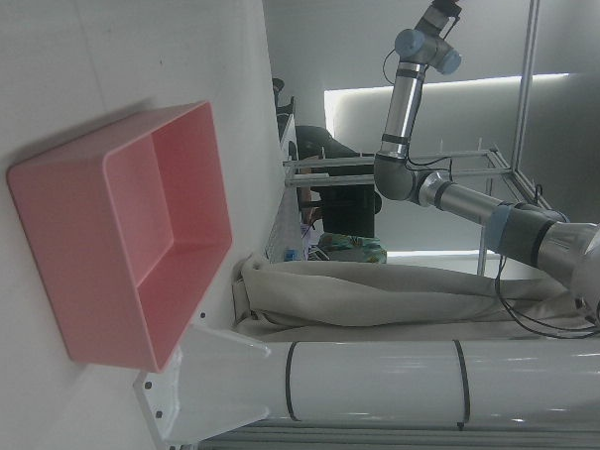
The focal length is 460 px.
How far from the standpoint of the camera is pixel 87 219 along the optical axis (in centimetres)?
41.4

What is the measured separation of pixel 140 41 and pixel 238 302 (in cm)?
64.0

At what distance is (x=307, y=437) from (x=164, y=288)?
0.41m

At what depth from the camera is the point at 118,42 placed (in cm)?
61.6

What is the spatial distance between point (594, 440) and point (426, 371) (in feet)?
1.15

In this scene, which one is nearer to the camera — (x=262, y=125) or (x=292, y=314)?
(x=292, y=314)

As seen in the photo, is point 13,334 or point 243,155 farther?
point 243,155

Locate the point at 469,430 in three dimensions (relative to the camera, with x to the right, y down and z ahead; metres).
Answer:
(0.292, 0.354, 0.790)

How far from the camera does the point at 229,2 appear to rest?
1.18 meters

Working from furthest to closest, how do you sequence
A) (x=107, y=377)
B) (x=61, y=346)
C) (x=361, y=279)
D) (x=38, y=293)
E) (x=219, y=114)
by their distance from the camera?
1. (x=361, y=279)
2. (x=219, y=114)
3. (x=107, y=377)
4. (x=61, y=346)
5. (x=38, y=293)

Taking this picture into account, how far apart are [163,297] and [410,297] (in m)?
0.66

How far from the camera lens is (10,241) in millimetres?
417

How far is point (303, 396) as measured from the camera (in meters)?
0.70

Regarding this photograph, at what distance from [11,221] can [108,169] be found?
17.8cm

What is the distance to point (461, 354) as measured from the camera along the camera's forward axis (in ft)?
2.27

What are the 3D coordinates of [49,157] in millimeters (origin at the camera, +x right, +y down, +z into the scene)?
(-235, -64, 430)

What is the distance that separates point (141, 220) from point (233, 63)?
676mm

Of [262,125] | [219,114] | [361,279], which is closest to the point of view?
[219,114]

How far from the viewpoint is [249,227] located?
1300mm

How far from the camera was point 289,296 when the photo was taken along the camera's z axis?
1066mm

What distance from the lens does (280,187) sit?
5.970ft

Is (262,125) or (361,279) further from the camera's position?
(262,125)

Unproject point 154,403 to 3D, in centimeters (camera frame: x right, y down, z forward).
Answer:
(-20.6, 25.3, 65.2)
